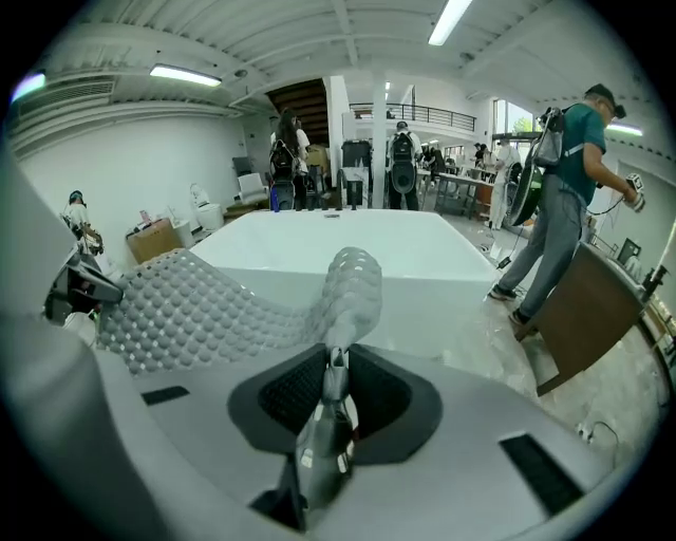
Prompt: Need depth of the point at (237,133) from the camera. In m, please. Tell me briefly.
Response: From where the picture was taken, the point at (237,133) is about 2.86 m away.

Prompt: How far does the camera sit from the point at (332,201) (m)? Tell me briefly.
Response: The point at (332,201) appears at a camera distance of 2.92 m.

Prompt: I'd like the distance from the camera to the point at (483,221). In m, please. Tell me briefly.
Response: The camera sees the point at (483,221) at a depth of 2.43 m.

Prompt: depth of the point at (238,141)
In m, please. Tell me briefly.
Response: The distance between the lens and the point at (238,141) is 2.98 m.

Prompt: the depth at the point at (464,203) (m)? Tell me briefly.
Response: The camera sees the point at (464,203) at a depth of 2.58 m.

